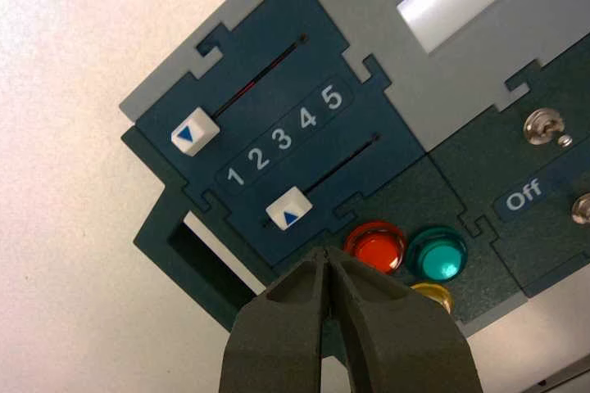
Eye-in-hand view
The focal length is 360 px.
Operator: How far is the bottom slider from me, looking through this camera? Measure in inches. Roughly is fine.
Robot: 6 inches
